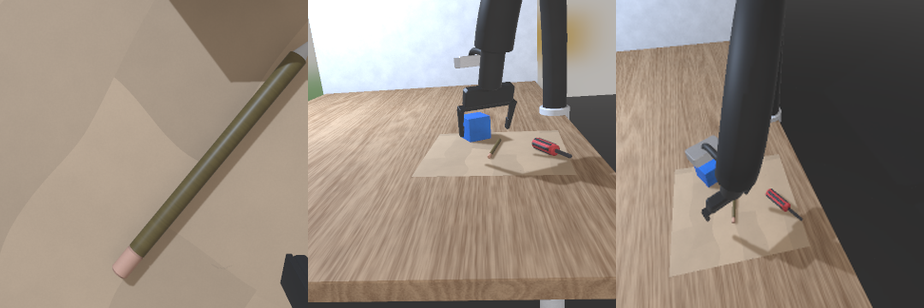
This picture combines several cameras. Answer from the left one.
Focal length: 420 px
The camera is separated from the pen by 17.7 cm.
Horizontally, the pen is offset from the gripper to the right.
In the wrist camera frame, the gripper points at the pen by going up.
